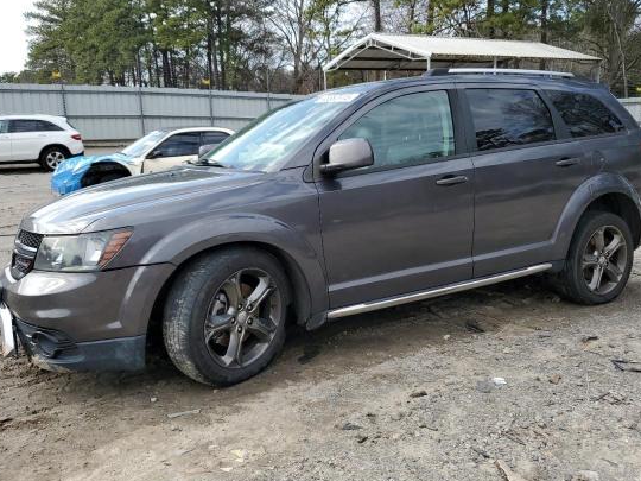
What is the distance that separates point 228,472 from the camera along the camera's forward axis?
2587 mm

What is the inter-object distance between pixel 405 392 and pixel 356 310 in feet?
1.98

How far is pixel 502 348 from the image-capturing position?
389 centimetres

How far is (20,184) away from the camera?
47.3 feet

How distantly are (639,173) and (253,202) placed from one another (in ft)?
11.0

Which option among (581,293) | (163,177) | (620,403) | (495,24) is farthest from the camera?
(495,24)

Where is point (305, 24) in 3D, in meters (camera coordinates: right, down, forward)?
(-0.96, -13.96, 38.77)

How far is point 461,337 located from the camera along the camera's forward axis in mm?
4103

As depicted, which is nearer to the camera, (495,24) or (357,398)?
(357,398)

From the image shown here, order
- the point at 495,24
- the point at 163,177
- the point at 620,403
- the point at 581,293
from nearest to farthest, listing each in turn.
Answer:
the point at 620,403
the point at 163,177
the point at 581,293
the point at 495,24

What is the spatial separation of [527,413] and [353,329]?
153 cm

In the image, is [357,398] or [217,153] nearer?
[357,398]

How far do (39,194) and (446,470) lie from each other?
12047 mm

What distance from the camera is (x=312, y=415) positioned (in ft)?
10.1

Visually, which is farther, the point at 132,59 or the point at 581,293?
the point at 132,59

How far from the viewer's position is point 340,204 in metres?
3.57

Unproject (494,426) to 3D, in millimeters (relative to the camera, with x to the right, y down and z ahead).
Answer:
(843, 903, 2900)

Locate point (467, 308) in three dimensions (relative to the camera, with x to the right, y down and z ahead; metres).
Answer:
(1.16, 0.53, 4.73)

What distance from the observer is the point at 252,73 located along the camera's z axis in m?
46.5

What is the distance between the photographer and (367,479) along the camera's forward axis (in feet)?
8.21

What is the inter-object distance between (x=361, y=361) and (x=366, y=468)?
1174 mm

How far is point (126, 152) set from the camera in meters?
11.1

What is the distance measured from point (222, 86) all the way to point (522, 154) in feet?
147
